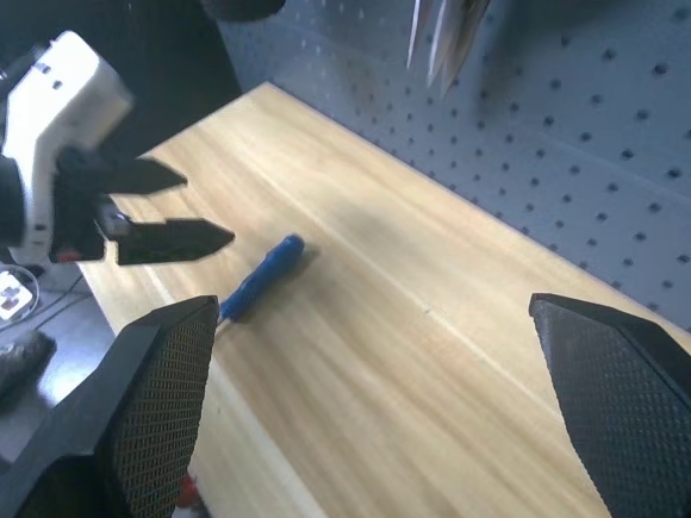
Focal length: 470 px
Depth of point column 358, row 432 minus depth of point column 683, row 105 (centimetres)?
8.2 cm
Depth of point column 646, row 145 minus depth of point column 657, row 490 (centimetres)?
18.1 cm
Depth of point column 317, row 19 minus depth of point column 223, row 461 (centimetres)?
11.3 cm
What's the distance from my viewpoint to point column 276, row 353 (centimetres)?
34.7 cm
